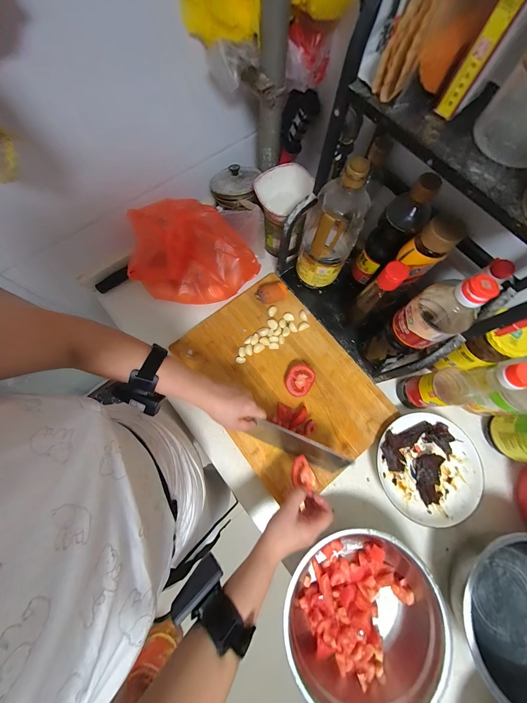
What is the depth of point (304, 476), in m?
0.406
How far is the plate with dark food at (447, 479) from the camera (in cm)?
47.4
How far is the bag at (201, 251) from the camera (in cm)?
52.8
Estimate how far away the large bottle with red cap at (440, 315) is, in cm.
39.9
